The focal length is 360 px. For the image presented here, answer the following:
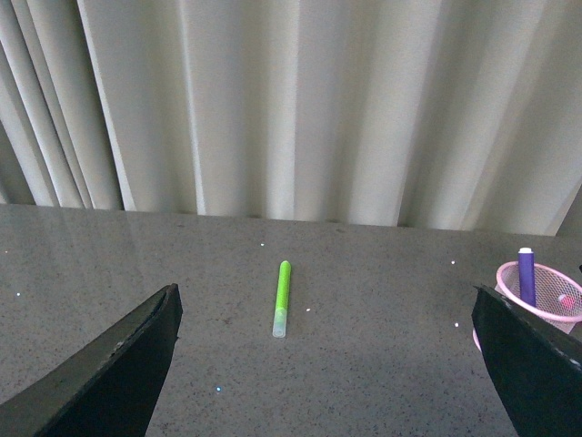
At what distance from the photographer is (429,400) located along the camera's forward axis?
374 millimetres

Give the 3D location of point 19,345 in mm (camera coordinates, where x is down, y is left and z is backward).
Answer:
(138, 309, -409)

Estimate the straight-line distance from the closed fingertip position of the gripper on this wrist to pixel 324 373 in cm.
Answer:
32.7

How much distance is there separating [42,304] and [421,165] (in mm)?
626

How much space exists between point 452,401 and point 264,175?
1.456 ft

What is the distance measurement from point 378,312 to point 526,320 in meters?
0.412

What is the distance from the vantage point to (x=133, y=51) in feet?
1.746

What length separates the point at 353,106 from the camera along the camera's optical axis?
58.3cm

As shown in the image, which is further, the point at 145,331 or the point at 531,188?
the point at 531,188

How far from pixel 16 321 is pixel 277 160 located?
423mm

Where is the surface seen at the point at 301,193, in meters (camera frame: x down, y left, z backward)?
(-0.053, -0.019, -0.640)

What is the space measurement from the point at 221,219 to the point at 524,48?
20.99 inches

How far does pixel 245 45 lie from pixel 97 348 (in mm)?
548

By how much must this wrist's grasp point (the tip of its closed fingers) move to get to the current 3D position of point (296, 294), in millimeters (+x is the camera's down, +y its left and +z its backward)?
(76, 1, -398)

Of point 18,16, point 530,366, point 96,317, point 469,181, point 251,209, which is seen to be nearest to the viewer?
point 530,366

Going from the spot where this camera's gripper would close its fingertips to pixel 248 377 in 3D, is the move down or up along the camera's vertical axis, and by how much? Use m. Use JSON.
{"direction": "down", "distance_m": 0.143}

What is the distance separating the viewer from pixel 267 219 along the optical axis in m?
0.670

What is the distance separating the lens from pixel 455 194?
640 mm

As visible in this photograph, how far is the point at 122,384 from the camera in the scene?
0.072m

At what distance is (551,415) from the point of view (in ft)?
0.243

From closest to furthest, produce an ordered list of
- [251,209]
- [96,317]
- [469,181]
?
[96,317], [469,181], [251,209]

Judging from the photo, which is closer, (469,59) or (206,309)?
(206,309)

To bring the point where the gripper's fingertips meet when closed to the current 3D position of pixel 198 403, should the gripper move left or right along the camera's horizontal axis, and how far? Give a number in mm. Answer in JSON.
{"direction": "left", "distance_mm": 101}

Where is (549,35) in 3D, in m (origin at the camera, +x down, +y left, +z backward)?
(-0.266, -0.366, -0.509)

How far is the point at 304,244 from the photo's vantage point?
607 mm

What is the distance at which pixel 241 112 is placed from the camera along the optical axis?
1.937ft

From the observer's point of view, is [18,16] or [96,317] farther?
[18,16]
